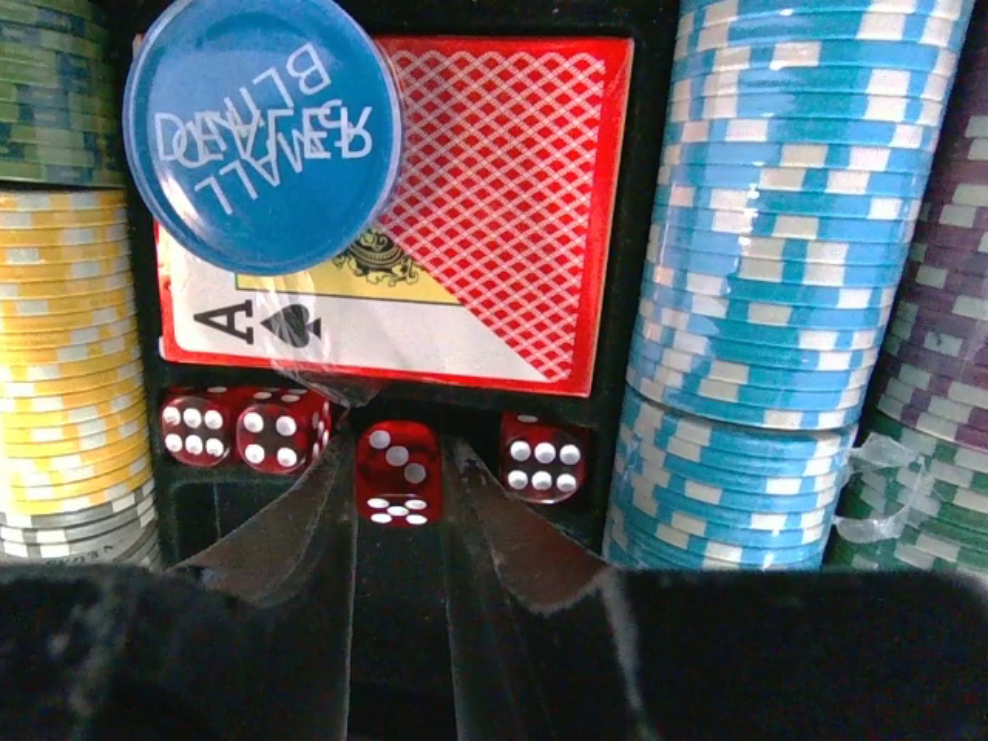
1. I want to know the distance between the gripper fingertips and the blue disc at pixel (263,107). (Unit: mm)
76 millimeters
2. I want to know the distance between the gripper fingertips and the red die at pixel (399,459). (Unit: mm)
9 millimeters
